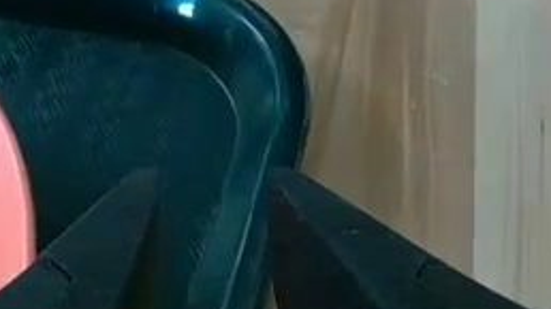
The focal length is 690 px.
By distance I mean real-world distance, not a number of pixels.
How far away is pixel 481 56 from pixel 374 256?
0.189 metres

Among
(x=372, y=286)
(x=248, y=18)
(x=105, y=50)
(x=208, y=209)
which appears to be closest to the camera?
(x=372, y=286)

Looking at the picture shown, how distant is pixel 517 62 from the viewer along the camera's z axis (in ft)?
0.824

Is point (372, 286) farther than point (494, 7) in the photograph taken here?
No

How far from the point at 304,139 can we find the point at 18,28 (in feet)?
0.418

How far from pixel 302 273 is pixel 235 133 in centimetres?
13.4

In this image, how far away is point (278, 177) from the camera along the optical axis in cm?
10.6

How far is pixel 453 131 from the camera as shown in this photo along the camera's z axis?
0.231 m

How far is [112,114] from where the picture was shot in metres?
0.231

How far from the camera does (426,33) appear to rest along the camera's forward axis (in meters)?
0.261

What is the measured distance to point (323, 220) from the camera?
8.9 cm

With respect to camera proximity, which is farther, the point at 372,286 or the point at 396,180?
the point at 396,180

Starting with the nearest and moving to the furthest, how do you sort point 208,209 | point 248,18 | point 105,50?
point 208,209 → point 248,18 → point 105,50

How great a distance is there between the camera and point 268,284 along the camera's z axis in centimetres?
19.3

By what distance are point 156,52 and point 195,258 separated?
8.7cm

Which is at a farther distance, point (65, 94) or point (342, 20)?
point (342, 20)

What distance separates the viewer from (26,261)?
154mm

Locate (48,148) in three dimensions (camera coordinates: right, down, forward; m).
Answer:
(-0.075, -0.002, 0.221)

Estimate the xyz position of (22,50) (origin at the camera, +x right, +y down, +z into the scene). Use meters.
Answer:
(-0.096, -0.039, 0.250)

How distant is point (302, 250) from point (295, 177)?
0.016 meters

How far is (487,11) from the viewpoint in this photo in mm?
267

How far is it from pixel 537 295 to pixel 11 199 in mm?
137

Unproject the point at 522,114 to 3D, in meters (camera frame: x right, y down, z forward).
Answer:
(0.077, -0.014, 0.236)
